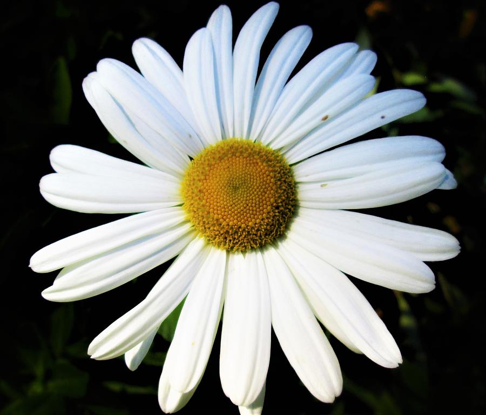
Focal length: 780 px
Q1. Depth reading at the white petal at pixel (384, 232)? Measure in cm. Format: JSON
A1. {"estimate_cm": 12.9}

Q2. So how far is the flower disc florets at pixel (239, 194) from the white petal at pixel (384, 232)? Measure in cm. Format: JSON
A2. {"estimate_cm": 2.7}

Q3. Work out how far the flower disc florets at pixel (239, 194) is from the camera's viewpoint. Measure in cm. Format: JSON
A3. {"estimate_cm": 13.8}

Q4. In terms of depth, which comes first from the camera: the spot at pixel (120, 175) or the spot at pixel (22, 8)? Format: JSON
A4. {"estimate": "spot at pixel (120, 175)"}

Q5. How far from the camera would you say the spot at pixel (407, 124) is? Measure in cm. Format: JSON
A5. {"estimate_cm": 15.5}

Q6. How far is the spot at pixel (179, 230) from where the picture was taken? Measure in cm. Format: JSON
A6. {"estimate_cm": 13.6}

